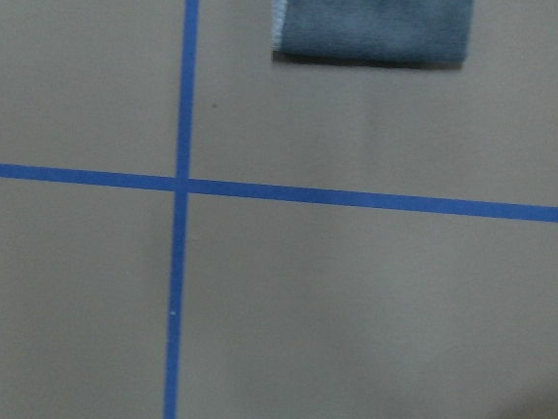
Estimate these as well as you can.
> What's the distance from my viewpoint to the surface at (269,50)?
~30.6 cm
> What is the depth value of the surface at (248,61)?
~30.8 cm
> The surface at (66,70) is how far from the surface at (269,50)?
~14.8 cm
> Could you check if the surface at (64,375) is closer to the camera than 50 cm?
Yes
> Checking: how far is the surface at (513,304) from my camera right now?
~29.9 cm
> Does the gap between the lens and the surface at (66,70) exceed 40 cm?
No
